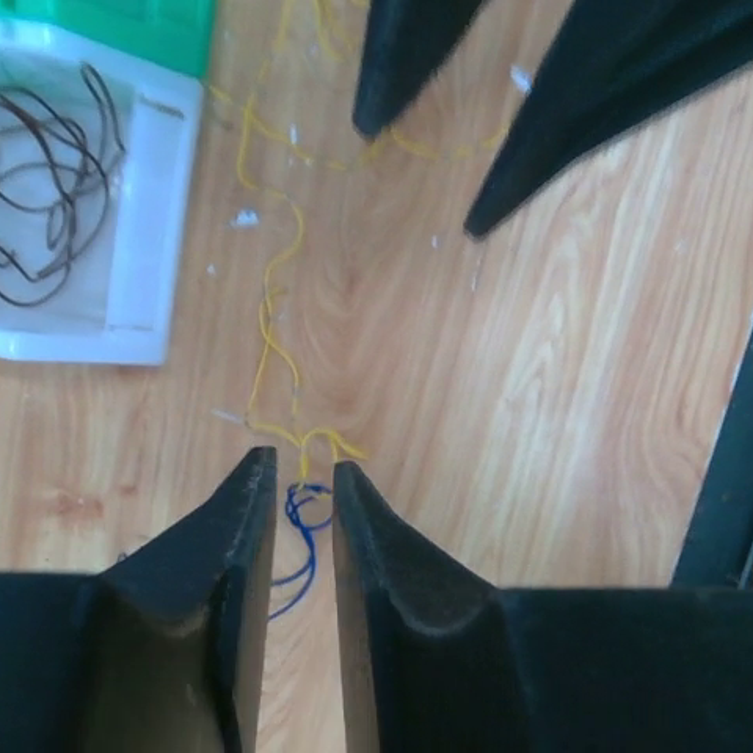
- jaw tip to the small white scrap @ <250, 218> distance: 7.4 inches
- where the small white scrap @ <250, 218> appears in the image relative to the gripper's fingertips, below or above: above
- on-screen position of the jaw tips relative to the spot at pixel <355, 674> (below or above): above
